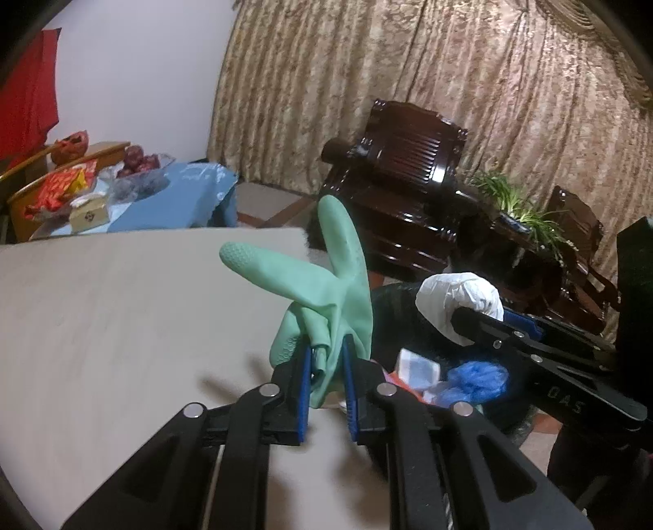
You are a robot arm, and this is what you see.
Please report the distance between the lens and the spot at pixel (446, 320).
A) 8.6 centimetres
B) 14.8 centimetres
B)
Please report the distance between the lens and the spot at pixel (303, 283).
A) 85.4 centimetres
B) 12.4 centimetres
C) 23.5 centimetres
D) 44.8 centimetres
B)
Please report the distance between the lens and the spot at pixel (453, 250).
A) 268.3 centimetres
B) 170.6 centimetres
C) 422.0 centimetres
B)
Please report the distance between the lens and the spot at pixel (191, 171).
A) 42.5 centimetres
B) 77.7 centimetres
B)
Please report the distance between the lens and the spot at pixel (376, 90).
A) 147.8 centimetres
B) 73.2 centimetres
A)
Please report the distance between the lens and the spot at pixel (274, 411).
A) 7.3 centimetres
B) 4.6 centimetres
A)
